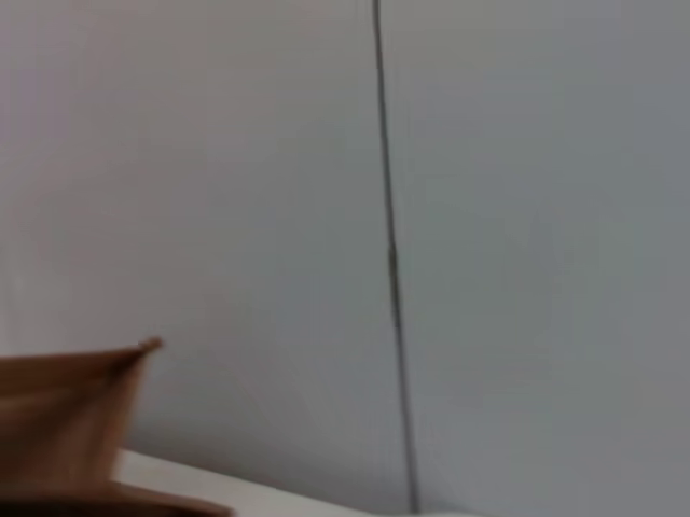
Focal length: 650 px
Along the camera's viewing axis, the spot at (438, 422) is 402 millimeters out.
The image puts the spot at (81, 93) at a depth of 473 millimeters.
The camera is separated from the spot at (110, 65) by 455 millimeters.
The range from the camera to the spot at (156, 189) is 463 millimeters.
